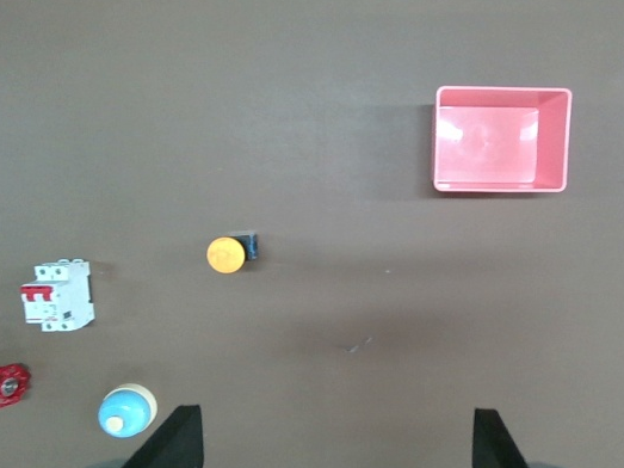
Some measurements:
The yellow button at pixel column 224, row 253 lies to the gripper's left.
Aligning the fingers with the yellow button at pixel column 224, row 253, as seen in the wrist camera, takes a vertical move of 0.021 meters up.
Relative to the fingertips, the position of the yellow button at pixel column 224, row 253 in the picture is higher.
